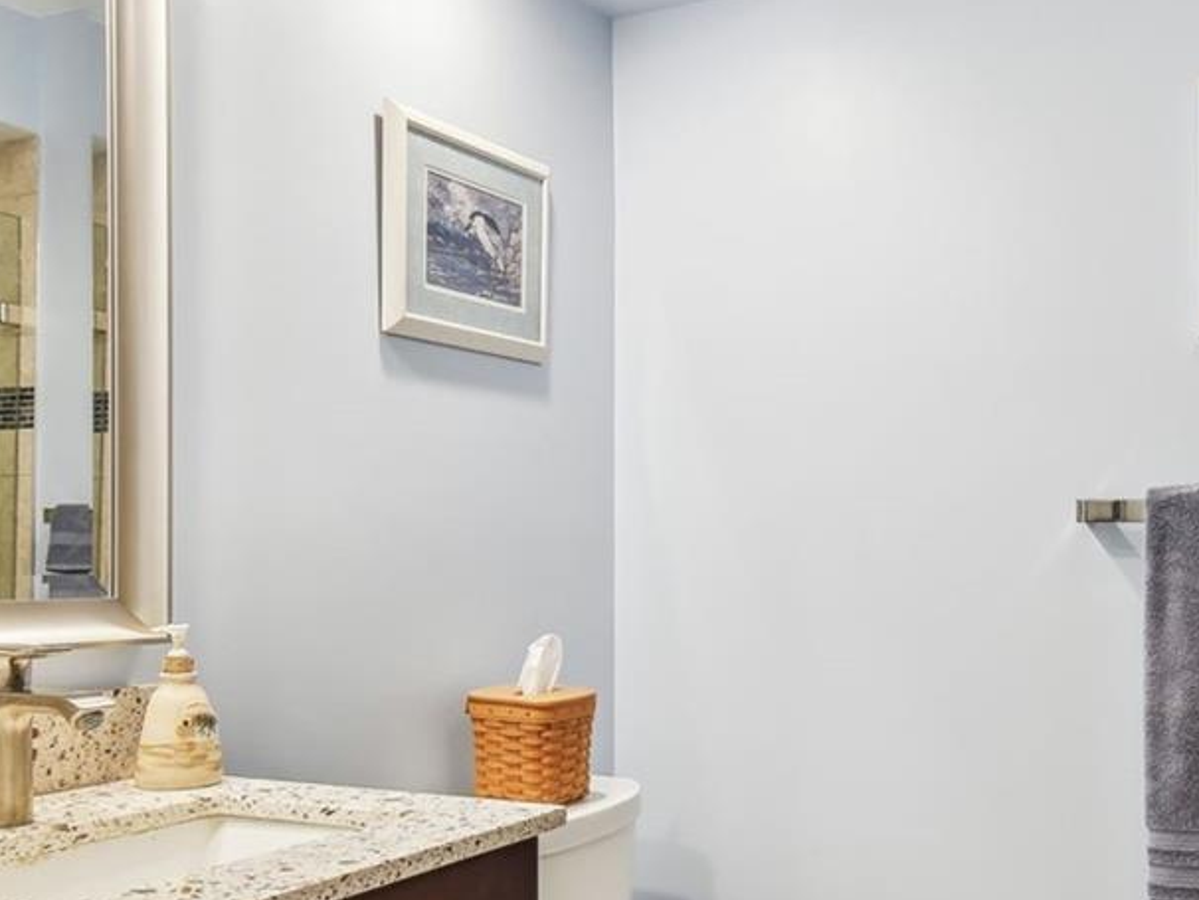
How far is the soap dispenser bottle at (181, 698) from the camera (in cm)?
154.0
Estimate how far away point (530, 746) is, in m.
2.057
